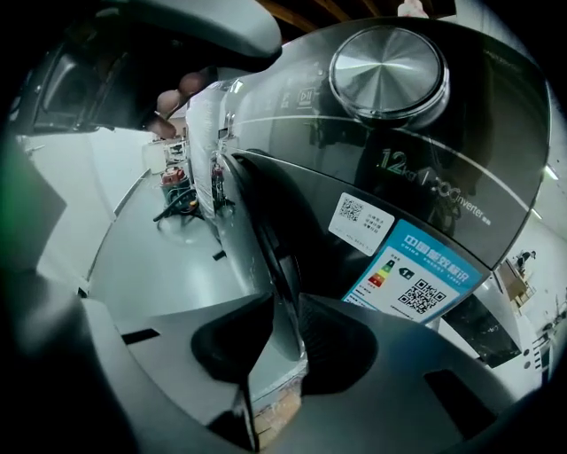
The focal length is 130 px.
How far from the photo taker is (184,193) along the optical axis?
3.238ft

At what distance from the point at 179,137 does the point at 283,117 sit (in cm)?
624.9

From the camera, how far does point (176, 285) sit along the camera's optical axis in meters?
0.662

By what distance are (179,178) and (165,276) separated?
92.6 centimetres

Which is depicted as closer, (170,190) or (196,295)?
(196,295)

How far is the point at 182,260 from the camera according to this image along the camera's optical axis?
0.810 meters

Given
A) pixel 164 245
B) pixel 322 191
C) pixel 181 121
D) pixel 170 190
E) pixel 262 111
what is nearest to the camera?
pixel 322 191

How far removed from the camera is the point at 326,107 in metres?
0.074

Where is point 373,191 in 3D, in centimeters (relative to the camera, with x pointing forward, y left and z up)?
(7.2, -5.3, 2.2)

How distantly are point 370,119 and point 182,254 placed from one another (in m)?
1.182

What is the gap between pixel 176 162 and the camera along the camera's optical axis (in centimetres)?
358.4

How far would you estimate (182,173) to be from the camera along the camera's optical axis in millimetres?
1102

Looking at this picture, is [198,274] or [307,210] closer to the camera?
[307,210]

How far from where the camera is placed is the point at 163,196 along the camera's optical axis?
1183mm

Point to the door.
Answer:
(265, 238)

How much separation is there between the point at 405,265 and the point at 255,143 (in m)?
0.197

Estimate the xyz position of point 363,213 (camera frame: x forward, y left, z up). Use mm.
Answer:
(81, -51, 10)

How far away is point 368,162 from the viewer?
0.226 feet
